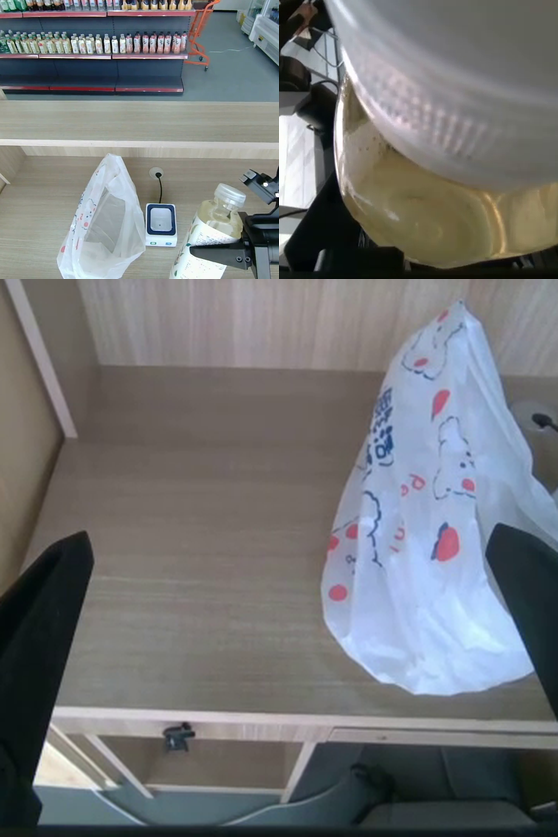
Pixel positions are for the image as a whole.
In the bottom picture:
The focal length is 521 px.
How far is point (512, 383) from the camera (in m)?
0.655
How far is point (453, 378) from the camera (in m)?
0.418
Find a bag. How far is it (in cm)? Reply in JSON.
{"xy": [424, 544], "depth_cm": 37.2}
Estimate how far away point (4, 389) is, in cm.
47.4
